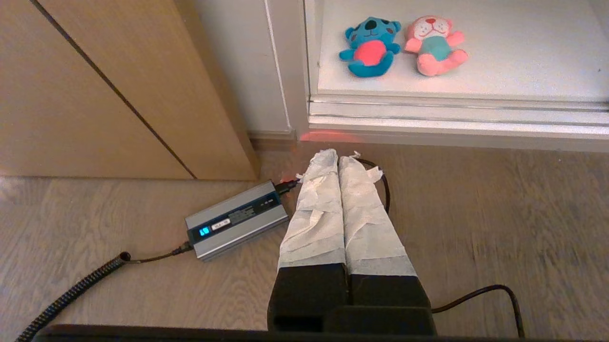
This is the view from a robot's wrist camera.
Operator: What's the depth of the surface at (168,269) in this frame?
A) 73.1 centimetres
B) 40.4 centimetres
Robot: A
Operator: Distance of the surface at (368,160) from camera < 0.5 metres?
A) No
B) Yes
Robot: A
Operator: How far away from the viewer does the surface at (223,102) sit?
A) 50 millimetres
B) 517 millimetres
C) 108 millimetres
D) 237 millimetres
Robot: B
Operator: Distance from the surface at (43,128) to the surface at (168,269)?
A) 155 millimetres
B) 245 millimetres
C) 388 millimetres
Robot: C
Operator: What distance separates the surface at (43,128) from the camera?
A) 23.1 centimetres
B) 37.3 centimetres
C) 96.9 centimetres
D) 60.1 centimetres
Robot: D
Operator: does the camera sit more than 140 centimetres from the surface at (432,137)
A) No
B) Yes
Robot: A
